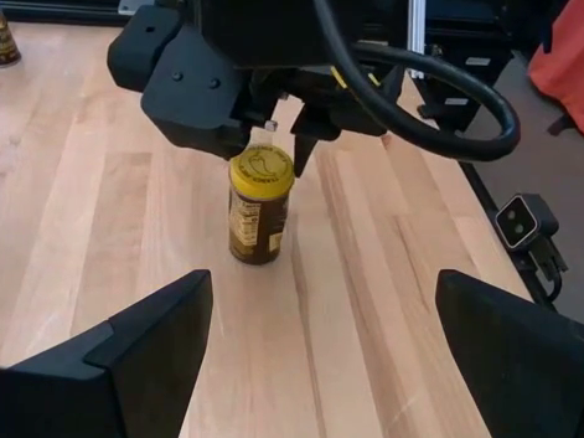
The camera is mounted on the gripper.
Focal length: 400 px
### how far away is pixel (280, 153) from the camera in this shot
I need it in mm. Digits only.
313

### Which of these two is further from the camera: pixel (557, 102), pixel (468, 361)?
pixel (557, 102)

### Depth reading at pixel (181, 238)? I need it in mm. Digits only.
383

### Let me know the depth of pixel (474, 241). I need it in mm. Digits only.
430

### Is it more than 200mm from the camera to pixel (211, 259)?
Yes

### How far does the camera sit from pixel (70, 27)? I need it in mm. Digits only.
593

